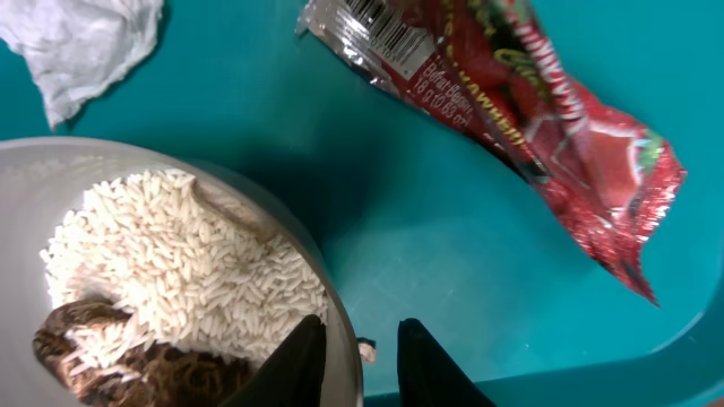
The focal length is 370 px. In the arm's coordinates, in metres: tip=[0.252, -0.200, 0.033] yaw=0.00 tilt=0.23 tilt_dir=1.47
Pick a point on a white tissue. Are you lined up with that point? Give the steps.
White tissue: at (84, 40)
Going straight down, the gripper lands at: (357, 273)
Gap right in the picture ≈ -0.077 m
Gap up in the picture ≈ 0.075 m
Picture right, in the arm's axes = (cos(yaw), sin(yaw)) = (cos(0.00), sin(0.00)) = (1.000, 0.000)
Picture up, in the arm's axes = (-sin(yaw), cos(yaw)) = (0.000, 1.000)
Move = gap right × picture right + gap up × picture up = -0.077 × (1.000, 0.000) + 0.075 × (0.000, 1.000) = (-0.077, 0.075) m
Goal = tip + move = (0.252, -0.200) + (-0.077, 0.075) = (0.175, -0.125) m
Length of the move = √((-0.077)² + 0.075²) = 0.107 m
Lined up (within 0.02 m)? 0.107 ≥ 0.02, so no
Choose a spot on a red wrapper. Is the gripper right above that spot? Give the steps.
Red wrapper: at (468, 62)
Going straight down, the gripper lands at: (357, 273)
Gap right in the picture ≈ 0.024 m
Gap up in the picture ≈ 0.066 m
Picture right, in the arm's axes = (cos(yaw), sin(yaw)) = (cos(0.00), sin(0.00)) = (1.000, 0.000)
Picture up, in the arm's axes = (-sin(yaw), cos(yaw)) = (0.000, 1.000)
Move = gap right × picture right + gap up × picture up = 0.024 × (1.000, 0.000) + 0.066 × (0.000, 1.000) = (0.024, 0.066) m
Goal = tip + move = (0.252, -0.200) + (0.024, 0.066) = (0.276, -0.134) m
Length of the move = √(0.024² + 0.066²) = 0.070 m
Lined up (within 0.02 m)? 0.070 ≥ 0.02, so no
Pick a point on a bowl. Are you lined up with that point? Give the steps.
Bowl: at (51, 165)
Going straight down, the gripper lands at: (357, 273)
Gap right in the picture ≈ -0.087 m
Gap up in the picture ≈ 0.040 m
Picture right, in the arm's axes = (cos(yaw), sin(yaw)) = (cos(0.00), sin(0.00)) = (1.000, 0.000)
Picture up, in the arm's axes = (-sin(yaw), cos(yaw)) = (0.000, 1.000)
Move = gap right × picture right + gap up × picture up = -0.087 × (1.000, 0.000) + 0.040 × (0.000, 1.000) = (-0.087, 0.040) m
Goal = tip + move = (0.252, -0.200) + (-0.087, 0.040) = (0.165, -0.160) m
Length of the move = √((-0.087)² + 0.040²) = 0.096 m
Lined up (within 0.02 m)? 0.096 ≥ 0.02, so no
